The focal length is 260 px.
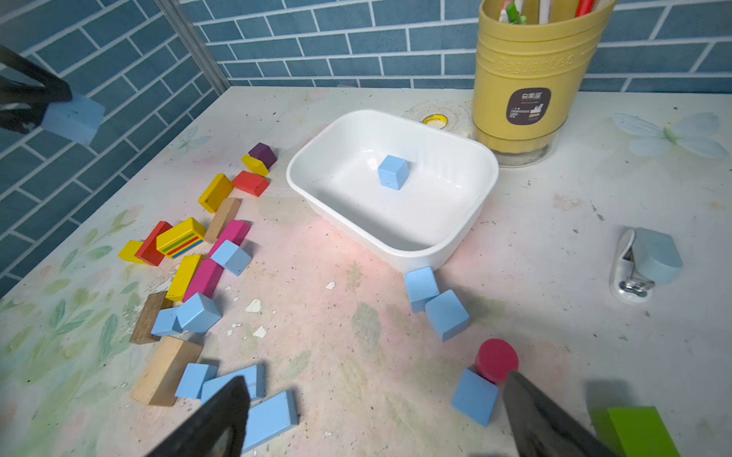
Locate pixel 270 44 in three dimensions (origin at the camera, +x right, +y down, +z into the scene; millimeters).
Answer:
(-230, -414, 593)

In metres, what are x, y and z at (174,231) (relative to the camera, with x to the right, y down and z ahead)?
(-0.301, -0.008, 0.394)

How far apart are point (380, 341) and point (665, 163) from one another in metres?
0.392

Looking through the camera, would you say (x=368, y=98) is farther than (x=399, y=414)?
Yes

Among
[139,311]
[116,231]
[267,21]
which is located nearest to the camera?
[139,311]

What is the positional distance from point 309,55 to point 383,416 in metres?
0.651

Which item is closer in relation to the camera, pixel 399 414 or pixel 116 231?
pixel 399 414

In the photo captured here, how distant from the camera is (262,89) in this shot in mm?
680

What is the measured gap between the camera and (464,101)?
457 mm

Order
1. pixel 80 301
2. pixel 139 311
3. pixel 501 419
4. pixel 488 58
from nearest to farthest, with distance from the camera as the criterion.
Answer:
pixel 501 419, pixel 488 58, pixel 139 311, pixel 80 301

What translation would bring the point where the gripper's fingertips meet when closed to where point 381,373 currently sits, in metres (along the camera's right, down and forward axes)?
(0.010, 0.074, 0.157)

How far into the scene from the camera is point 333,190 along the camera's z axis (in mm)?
400

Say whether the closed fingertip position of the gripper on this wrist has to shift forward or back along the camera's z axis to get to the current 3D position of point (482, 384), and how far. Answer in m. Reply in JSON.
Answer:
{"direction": "forward", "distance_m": 0.121}

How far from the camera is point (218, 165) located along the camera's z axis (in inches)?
20.74

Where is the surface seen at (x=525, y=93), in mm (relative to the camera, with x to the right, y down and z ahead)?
(162, -139, 268)

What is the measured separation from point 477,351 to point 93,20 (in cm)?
87.1

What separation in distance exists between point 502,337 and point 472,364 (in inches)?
1.52

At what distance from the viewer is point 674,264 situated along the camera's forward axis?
204 millimetres

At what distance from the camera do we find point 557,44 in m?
0.230

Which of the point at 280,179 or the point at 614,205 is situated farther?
the point at 280,179

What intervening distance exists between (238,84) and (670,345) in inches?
37.29

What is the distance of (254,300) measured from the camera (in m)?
0.329

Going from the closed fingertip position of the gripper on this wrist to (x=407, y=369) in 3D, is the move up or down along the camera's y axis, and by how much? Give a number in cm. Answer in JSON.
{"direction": "down", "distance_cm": 6.9}

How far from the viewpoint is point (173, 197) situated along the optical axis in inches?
19.67

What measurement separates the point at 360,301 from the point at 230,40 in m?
0.698

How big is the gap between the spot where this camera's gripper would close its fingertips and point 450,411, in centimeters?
17.3

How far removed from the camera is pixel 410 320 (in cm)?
27.4
